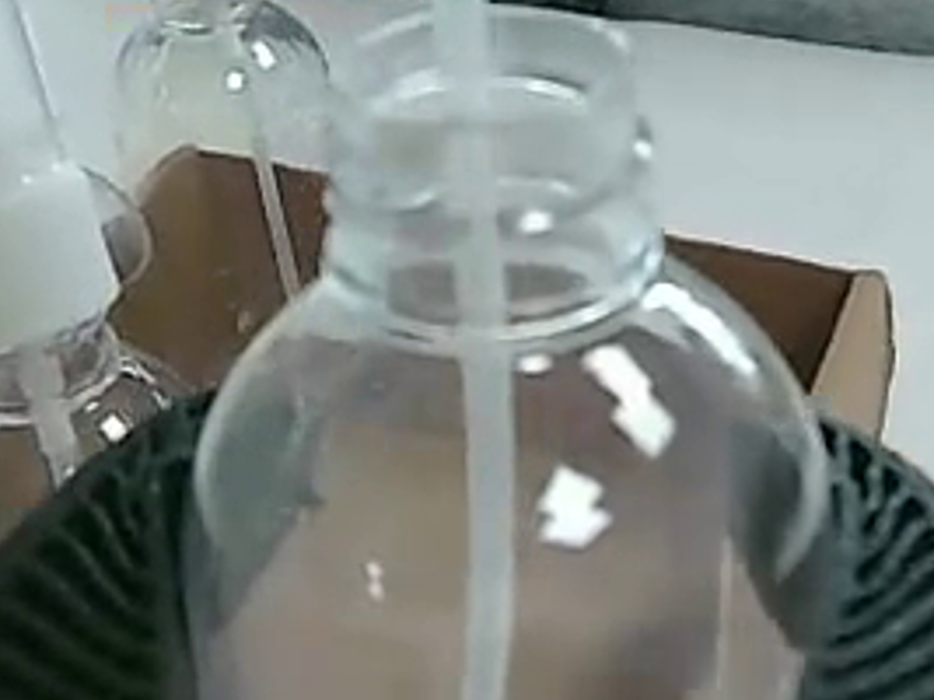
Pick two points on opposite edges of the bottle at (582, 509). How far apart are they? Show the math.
Actual size ≈ 4.4 cm
Opposite edges: (190, 509), (823, 509)
Apparent size = 823 - 190 = 633 px
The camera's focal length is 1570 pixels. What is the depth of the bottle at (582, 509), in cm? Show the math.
Depth = focal length × actual size / apparent size = 1570 × 4.4 / 633 = 10.9 cm
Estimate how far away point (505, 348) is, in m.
0.10
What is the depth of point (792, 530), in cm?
10.7
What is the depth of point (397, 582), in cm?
10.2
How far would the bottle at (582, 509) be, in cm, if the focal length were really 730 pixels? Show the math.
Depth = focal length × actual size / apparent size = 730 × 4.4 / 633 = 5.1 cm
